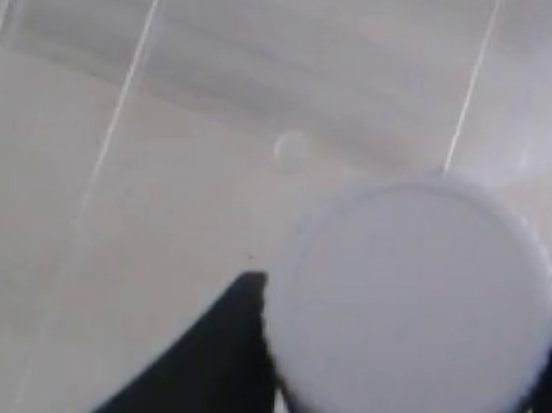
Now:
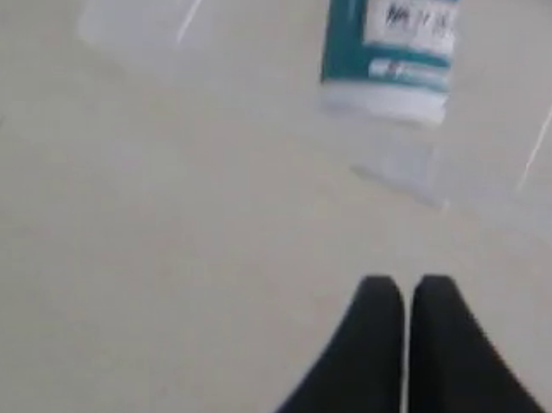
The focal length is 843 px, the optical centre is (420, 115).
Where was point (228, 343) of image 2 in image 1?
out of view
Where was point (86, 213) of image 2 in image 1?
out of view
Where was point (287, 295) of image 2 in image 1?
out of view
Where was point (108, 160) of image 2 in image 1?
out of view
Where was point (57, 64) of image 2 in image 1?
out of view
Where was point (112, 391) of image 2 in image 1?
out of view
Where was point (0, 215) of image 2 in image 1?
out of view
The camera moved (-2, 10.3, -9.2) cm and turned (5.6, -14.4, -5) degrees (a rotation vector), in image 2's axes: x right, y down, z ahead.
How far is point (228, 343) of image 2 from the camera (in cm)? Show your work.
Same point in image 1: out of view, so can't triangulate
Depth by eye: about 35.7 cm
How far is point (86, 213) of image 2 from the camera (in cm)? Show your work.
Same point in image 1: out of view, so can't triangulate
Depth by eye: about 37.1 cm
